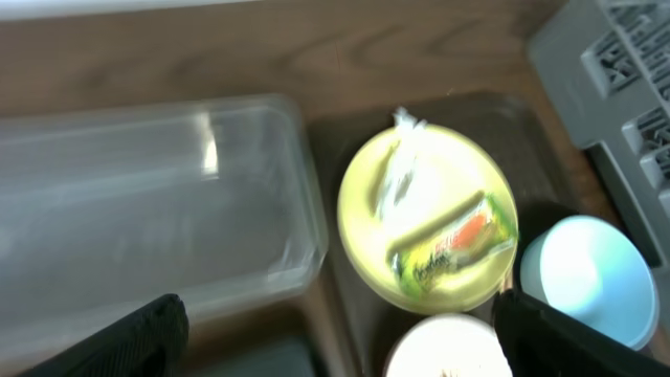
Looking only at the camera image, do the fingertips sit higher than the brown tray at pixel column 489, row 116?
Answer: no
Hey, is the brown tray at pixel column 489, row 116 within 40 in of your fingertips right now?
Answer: yes
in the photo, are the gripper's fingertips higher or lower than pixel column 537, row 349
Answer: higher
